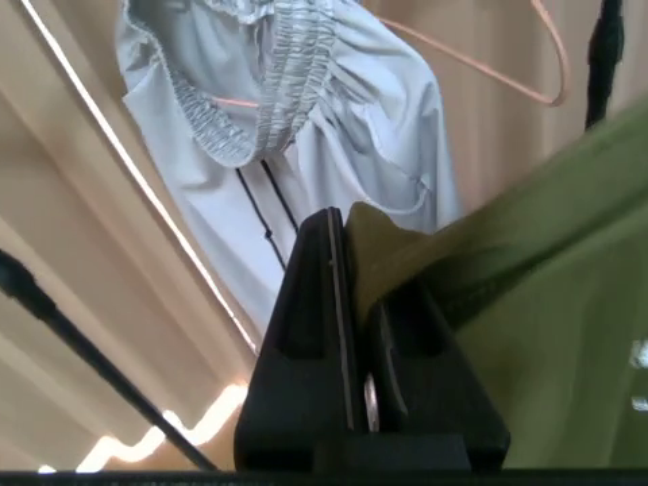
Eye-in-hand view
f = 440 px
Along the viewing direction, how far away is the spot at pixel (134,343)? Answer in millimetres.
943 mm
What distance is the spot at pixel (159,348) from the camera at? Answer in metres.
0.992 m
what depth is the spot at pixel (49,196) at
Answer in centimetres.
72.4 cm
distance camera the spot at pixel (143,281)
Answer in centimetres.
90.4 cm
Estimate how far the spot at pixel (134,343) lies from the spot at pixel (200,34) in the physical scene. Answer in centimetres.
74.7 cm
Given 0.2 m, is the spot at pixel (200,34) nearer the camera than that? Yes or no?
no
